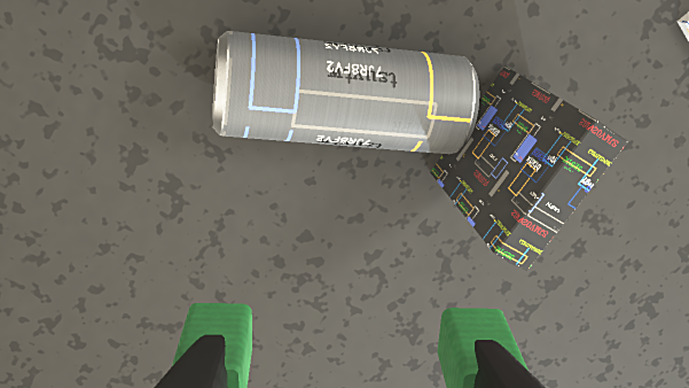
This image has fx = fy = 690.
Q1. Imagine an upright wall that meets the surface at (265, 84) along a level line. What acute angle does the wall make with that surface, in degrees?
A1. 72 degrees

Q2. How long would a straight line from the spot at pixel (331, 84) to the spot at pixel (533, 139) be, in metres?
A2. 0.103 m

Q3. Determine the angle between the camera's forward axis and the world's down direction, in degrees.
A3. 26 degrees

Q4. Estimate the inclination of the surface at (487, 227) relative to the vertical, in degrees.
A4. 0 degrees

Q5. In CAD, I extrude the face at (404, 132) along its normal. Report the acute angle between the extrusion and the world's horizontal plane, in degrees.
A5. 67 degrees

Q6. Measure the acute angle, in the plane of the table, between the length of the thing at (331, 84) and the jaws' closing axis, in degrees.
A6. 6 degrees

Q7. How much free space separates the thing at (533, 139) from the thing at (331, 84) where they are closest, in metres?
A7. 0.010 m

